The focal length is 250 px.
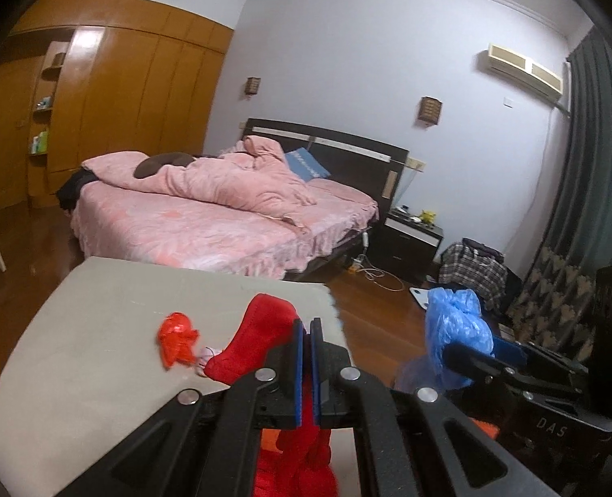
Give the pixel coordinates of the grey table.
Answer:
(82,350)

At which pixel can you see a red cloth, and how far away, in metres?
(264, 333), 0.118 metres

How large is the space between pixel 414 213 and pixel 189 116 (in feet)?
10.172

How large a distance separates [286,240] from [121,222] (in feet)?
2.166

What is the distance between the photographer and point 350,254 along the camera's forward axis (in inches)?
70.29

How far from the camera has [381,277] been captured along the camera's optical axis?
6.170 ft

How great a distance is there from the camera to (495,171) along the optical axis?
1.658 meters

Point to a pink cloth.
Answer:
[206, 354]

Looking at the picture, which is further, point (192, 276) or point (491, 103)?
point (491, 103)

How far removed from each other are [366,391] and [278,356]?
0.038 m

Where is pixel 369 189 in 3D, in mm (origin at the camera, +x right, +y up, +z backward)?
(591, 550, -2220)

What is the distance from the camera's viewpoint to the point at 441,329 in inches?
5.44

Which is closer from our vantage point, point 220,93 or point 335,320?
point 335,320

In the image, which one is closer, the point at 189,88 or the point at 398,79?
the point at 398,79

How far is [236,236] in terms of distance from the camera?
85.5cm

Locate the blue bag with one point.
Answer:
(455,330)

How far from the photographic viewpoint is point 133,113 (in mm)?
2118

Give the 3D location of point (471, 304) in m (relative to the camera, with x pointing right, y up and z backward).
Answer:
(0.124, -0.040, -0.154)

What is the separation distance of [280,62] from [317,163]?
1509 mm

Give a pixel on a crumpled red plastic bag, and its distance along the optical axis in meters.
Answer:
[176, 342], 0.280 meters

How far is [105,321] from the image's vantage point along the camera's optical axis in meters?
0.295

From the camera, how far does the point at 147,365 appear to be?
26.1 centimetres
